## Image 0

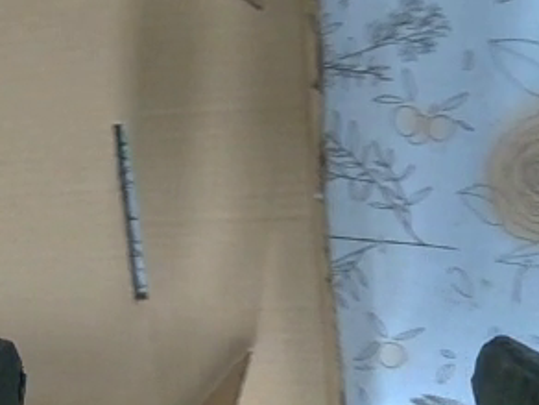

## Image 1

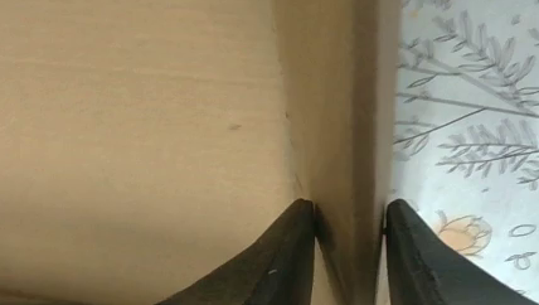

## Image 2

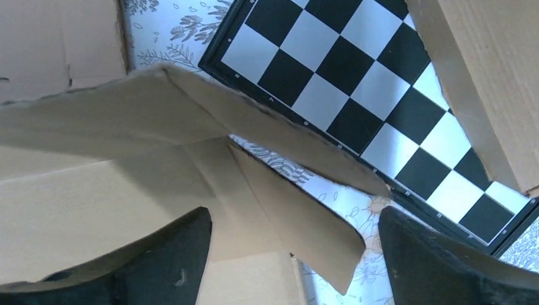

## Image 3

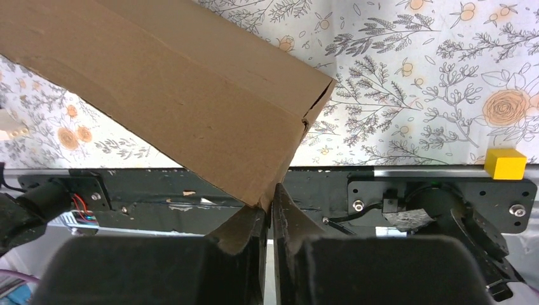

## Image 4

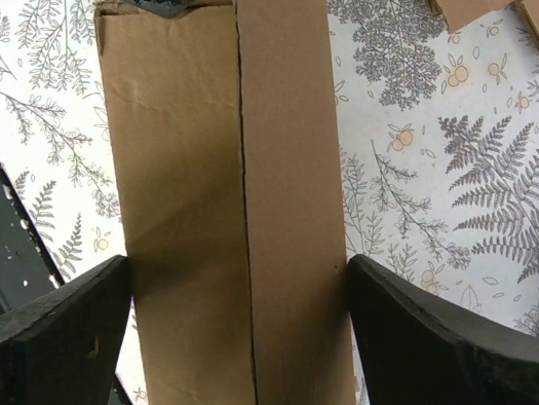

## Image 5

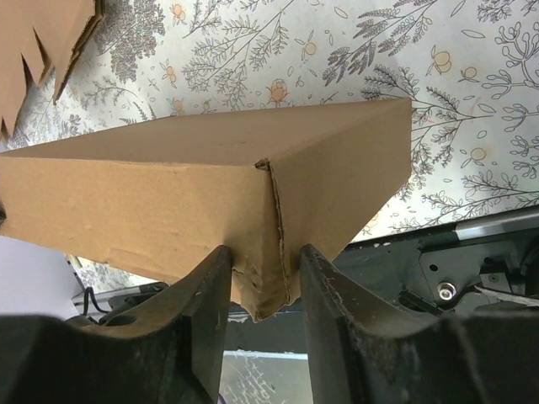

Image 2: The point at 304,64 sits 0.28 metres from the camera.
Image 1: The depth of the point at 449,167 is 0.18 metres.
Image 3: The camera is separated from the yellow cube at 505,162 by 0.28 metres.
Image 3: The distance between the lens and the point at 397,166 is 0.33 metres.
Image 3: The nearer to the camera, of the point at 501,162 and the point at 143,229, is the point at 501,162.
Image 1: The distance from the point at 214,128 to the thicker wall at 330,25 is 0.06 metres.
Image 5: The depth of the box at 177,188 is 0.16 metres.
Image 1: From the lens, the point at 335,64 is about 0.14 metres away.
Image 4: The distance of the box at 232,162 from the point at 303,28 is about 0.05 metres.
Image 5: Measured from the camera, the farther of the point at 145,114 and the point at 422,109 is the point at 145,114.
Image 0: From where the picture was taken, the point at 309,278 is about 0.26 metres away.
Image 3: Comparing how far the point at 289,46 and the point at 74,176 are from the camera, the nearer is the point at 289,46.
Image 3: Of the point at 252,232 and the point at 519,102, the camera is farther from the point at 519,102.
